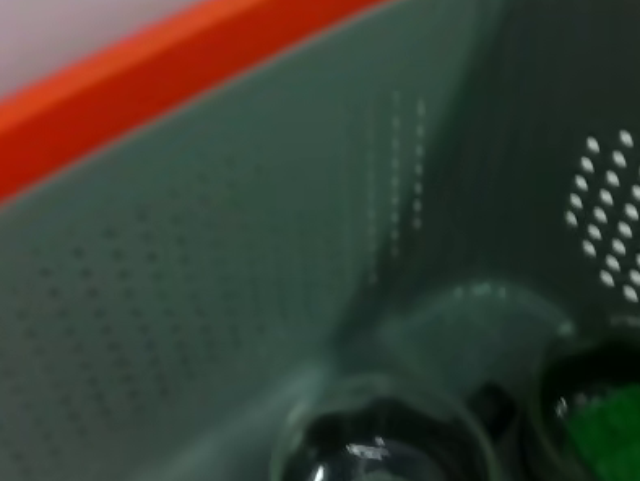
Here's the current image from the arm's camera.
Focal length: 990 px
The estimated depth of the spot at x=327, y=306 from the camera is 373 mm.
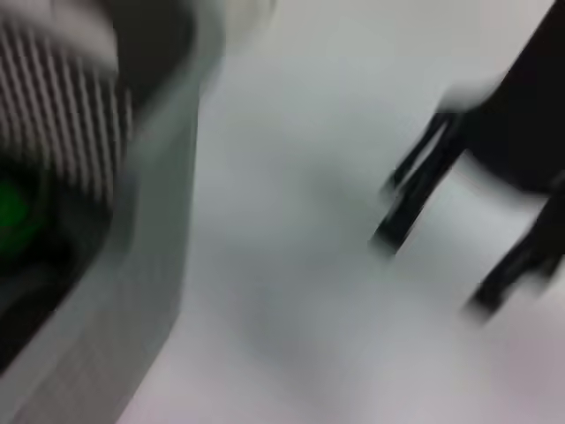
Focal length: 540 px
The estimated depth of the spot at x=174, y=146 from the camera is 182 mm.
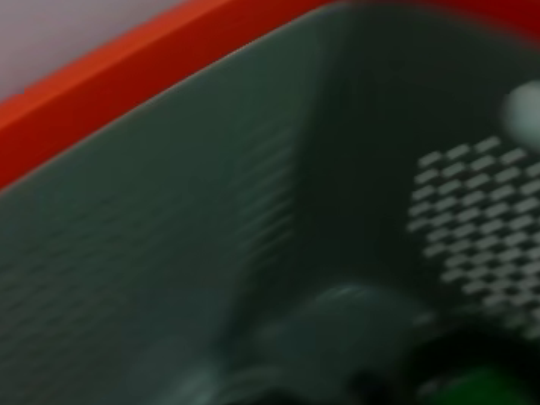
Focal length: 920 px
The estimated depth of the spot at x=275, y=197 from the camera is 376 mm.
